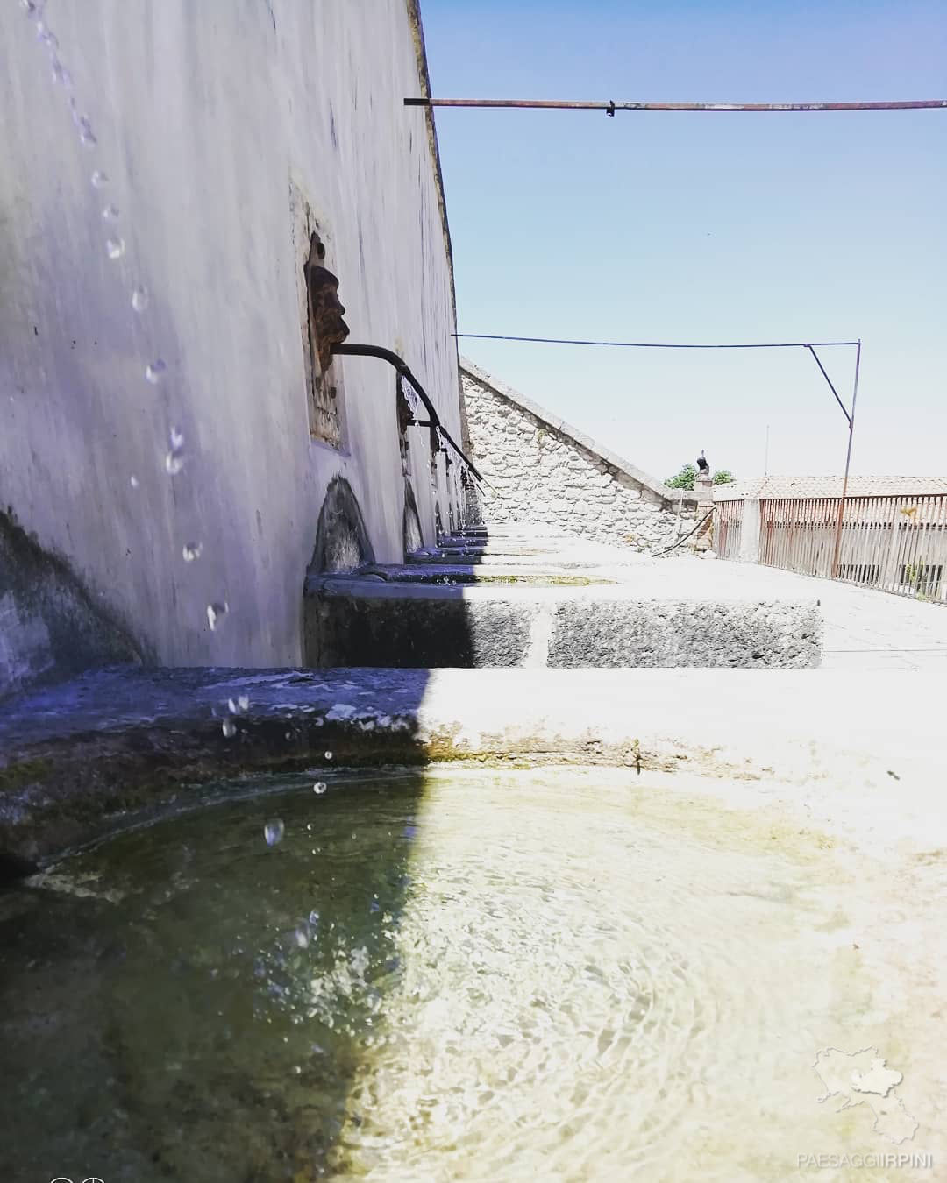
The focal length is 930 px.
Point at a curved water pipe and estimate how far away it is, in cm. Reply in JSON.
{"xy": [416, 385], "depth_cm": 201.2}
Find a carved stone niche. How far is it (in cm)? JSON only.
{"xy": [318, 323], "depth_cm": 195.0}
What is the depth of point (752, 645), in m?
1.572
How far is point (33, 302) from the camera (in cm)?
121.6
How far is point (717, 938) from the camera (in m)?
1.087
